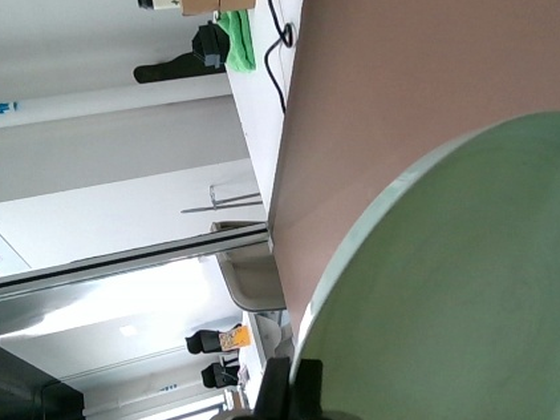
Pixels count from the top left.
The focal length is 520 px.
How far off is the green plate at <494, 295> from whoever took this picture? Around 18.2 centimeters
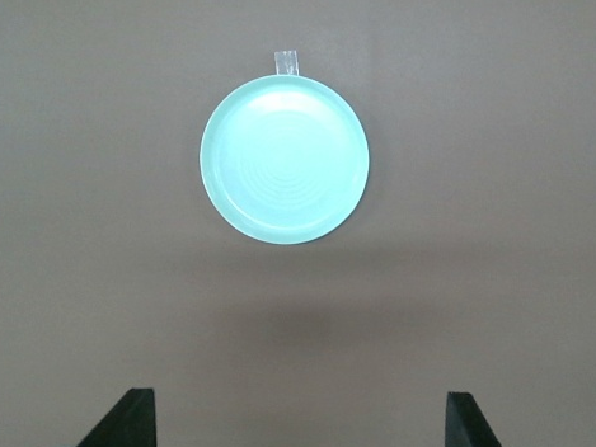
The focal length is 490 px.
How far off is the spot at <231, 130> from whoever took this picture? Around 54.1 centimeters
